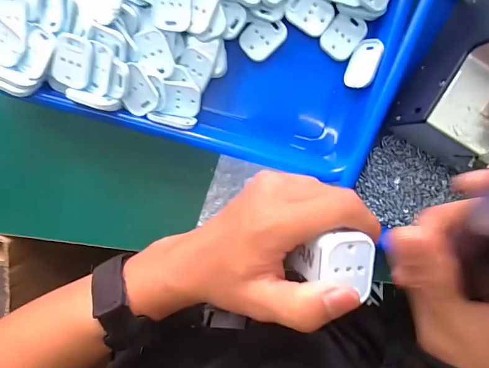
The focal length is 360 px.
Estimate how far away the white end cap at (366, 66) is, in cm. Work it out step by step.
Endpoints: (374, 38), (355, 88)
Real size ≈ 4.5 cm
Apparent size = √((374 − 355)² + (88 − 38)²) = 53 px
Depth = focal length × real size ÷ apparent size = 360 × 4.5 ÷ 53 = 30.6 cm
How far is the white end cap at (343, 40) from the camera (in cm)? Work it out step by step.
Endpoints: (360, 19), (330, 57)
Real size ≈ 4.1 cm
Apparent size = √((360 − 330)² + (57 − 19)²) = 48 px
Depth = focal length × real size ÷ apparent size = 360 × 4.1 ÷ 48 = 30.7 cm
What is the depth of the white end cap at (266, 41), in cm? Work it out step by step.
Endpoints: (246, 55), (282, 21)
Real size ≈ 4.3 cm
Apparent size = √((282 − 246)² + (55 − 21)²) = 50 px
Depth = focal length × real size ÷ apparent size = 360 × 4.3 ÷ 50 = 31.0 cm
